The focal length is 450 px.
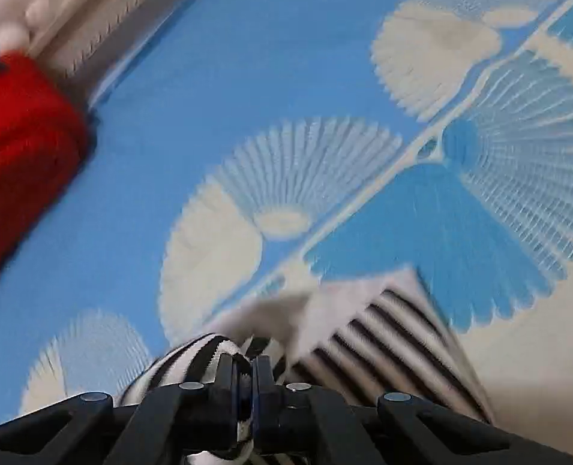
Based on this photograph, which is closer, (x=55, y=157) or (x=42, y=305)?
(x=42, y=305)

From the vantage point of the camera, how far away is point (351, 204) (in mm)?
350

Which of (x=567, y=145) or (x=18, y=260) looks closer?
(x=567, y=145)

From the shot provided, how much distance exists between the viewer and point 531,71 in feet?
1.007

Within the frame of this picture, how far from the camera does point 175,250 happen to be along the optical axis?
44.6 centimetres

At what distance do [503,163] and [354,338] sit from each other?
0.162m

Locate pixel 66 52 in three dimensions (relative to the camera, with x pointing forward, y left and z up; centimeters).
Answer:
(97.6, 54.5, 46.8)

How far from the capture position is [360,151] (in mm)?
369

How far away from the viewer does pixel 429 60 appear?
0.373 metres

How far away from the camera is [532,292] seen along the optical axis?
241 mm

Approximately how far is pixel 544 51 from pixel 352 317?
27.0 centimetres

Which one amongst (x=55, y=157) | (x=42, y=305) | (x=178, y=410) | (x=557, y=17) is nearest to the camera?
(x=178, y=410)

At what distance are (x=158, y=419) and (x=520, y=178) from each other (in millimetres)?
282

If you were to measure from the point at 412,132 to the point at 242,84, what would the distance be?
25.2 centimetres

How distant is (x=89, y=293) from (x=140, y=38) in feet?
1.853

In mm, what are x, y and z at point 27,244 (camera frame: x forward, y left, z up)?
(700, 456, -15)

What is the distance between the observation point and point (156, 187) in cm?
52.4

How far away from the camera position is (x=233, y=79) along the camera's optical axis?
53.8 centimetres

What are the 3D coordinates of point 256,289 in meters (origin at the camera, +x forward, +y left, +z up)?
(0.364, 0.024, -0.046)

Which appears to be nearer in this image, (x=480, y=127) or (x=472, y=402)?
(x=472, y=402)

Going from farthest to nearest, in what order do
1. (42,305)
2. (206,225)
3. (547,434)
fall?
(42,305) > (206,225) > (547,434)

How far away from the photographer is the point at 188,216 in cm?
46.2

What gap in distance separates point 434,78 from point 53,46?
983 millimetres
